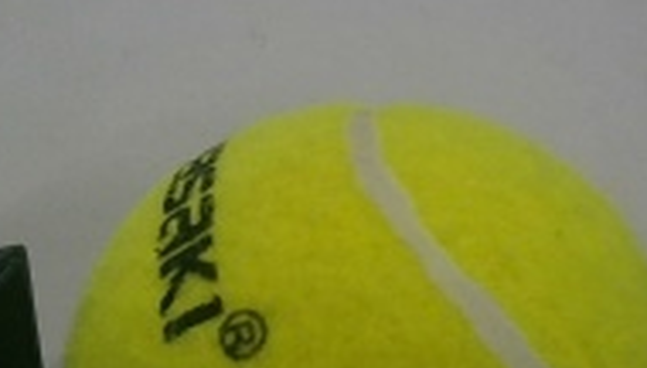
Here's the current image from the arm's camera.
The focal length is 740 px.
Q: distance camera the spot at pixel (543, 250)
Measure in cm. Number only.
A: 6.1
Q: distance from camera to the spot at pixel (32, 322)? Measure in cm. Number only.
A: 8.7
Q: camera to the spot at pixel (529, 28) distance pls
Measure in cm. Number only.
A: 16.1
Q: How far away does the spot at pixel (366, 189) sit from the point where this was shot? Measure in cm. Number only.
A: 6.2
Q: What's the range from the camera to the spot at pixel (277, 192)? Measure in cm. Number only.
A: 6.4
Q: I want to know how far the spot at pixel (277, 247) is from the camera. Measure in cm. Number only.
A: 5.9
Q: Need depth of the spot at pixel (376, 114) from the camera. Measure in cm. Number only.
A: 7.3
